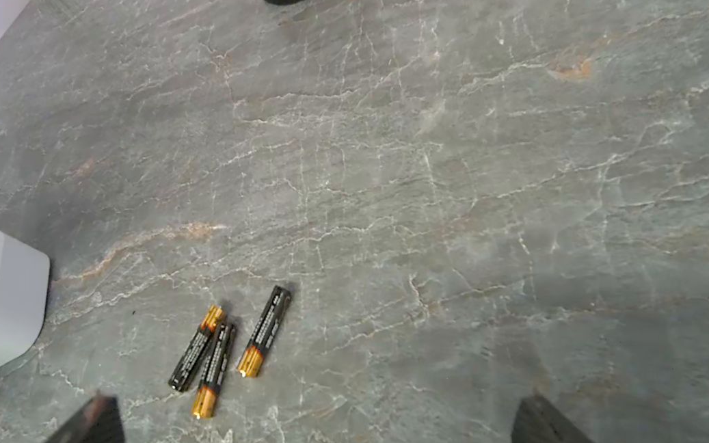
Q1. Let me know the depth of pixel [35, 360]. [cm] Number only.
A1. 30

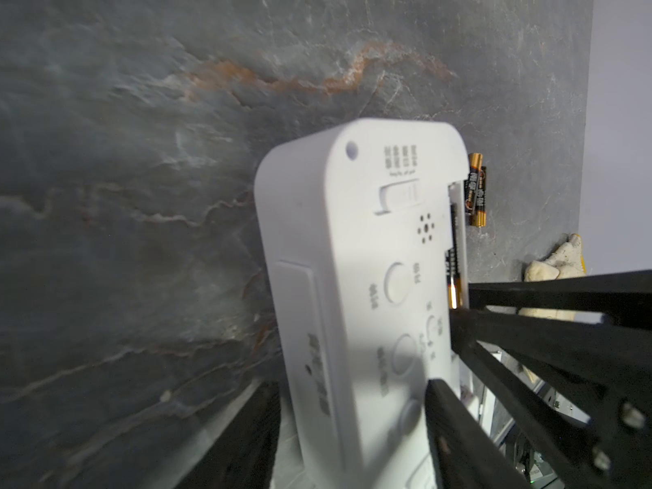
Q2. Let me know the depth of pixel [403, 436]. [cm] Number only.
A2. 9

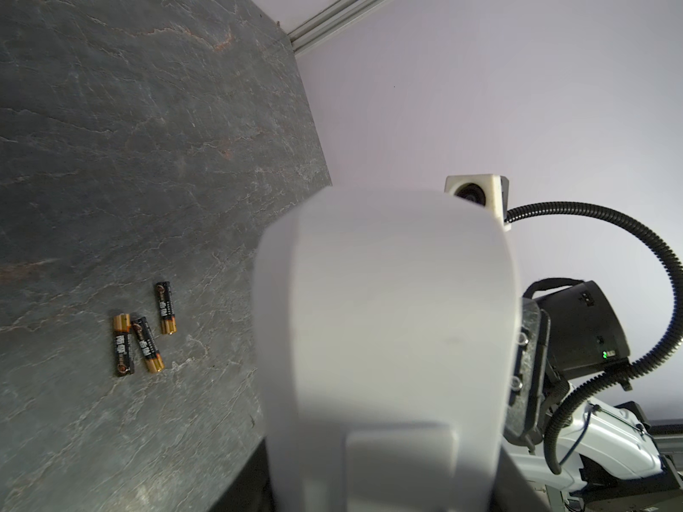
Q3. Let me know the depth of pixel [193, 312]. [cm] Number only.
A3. 30

